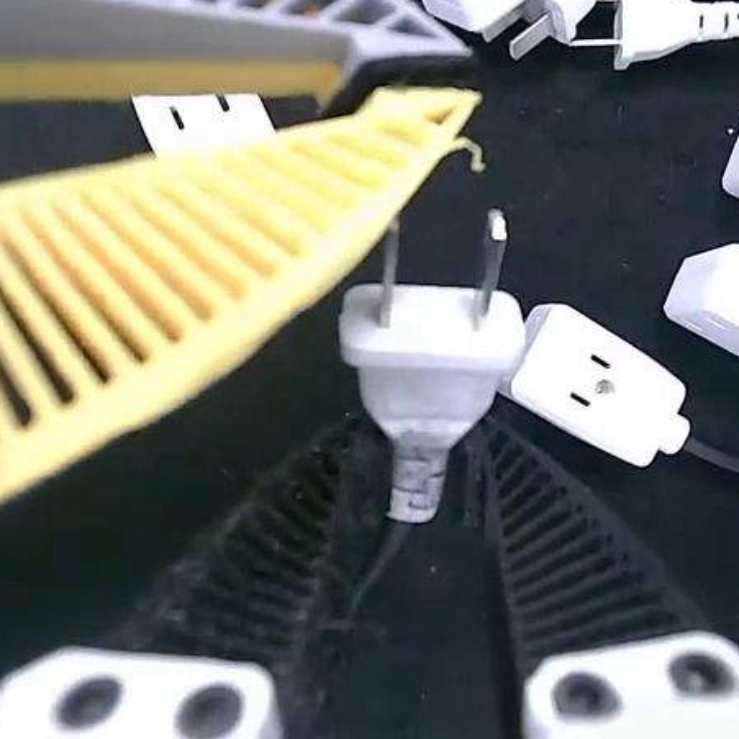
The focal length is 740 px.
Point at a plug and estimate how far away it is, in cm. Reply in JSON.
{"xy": [431, 349], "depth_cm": 10.5}
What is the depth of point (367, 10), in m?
0.08
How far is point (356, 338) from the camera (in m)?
0.11
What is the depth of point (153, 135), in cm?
20.1
